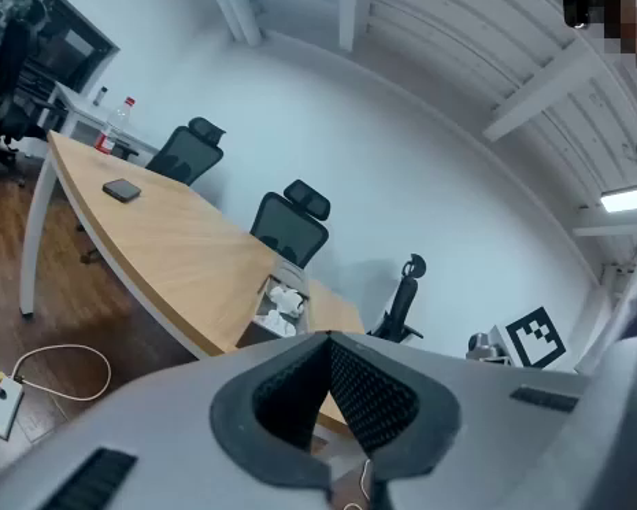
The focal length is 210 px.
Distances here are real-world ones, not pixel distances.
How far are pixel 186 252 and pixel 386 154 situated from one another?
1864 mm

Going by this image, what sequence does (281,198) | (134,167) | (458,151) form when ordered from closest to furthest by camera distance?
(134,167)
(281,198)
(458,151)

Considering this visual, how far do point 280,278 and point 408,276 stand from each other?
1279mm

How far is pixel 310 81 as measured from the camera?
1.727 m

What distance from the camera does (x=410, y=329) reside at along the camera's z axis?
164.0cm

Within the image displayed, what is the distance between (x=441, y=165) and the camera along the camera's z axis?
169.9cm

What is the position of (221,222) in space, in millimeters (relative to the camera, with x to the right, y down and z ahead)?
(-458, -145, 911)

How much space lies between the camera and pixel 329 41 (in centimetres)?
156.7

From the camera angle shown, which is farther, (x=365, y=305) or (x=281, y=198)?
(x=365, y=305)

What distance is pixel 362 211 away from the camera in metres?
1.816

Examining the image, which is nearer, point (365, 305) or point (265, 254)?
point (265, 254)

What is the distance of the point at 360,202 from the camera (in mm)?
1809

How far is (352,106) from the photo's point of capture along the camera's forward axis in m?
1.716

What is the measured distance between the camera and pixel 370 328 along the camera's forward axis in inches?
74.17

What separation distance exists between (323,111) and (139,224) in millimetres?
1968

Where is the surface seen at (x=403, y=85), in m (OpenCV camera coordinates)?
(0.845, -1.658, 1.556)

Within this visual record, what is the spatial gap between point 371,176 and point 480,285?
1558 millimetres

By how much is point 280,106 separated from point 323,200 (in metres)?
1.259

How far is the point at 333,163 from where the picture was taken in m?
1.796

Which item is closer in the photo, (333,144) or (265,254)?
(265,254)

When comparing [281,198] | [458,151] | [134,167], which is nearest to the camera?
[134,167]

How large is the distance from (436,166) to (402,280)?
1.141m

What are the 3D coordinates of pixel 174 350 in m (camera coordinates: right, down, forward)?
(-0.794, 0.546, 0.981)
